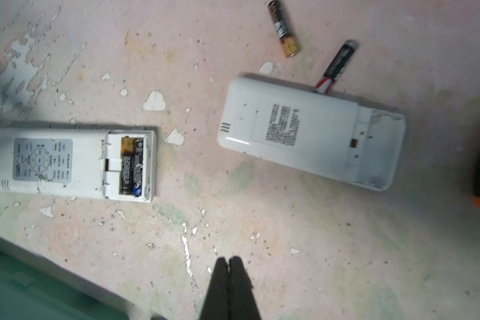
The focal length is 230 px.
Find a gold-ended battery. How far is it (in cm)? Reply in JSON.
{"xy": [284, 28], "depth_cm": 18.1}
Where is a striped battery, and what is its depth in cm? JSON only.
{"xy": [339, 62], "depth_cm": 17.4}
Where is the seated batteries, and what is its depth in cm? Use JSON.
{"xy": [131, 166], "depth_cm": 19.4}
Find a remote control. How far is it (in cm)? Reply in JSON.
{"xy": [58, 159], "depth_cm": 20.2}
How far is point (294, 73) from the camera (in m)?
0.188
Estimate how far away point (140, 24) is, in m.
0.212
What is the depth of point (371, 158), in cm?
16.2
